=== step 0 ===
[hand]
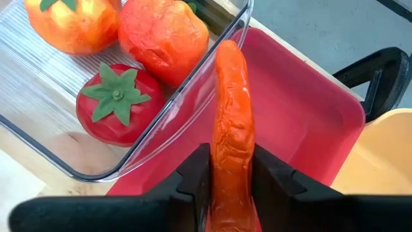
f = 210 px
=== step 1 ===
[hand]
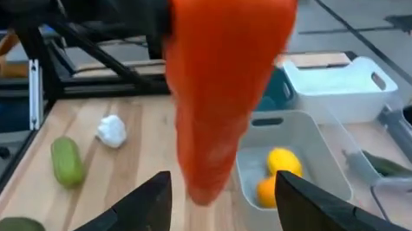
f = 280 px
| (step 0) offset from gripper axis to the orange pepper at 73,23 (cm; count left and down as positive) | [+11.8, -6.7] |
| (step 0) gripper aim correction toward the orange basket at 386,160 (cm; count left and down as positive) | [-17.4, +6.3] |
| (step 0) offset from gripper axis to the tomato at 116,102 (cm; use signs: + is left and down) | [+7.6, -1.2] |
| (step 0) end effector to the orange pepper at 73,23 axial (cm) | 8.5 |
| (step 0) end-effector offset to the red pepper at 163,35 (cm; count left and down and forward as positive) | [+4.3, -5.7, +7.0] |
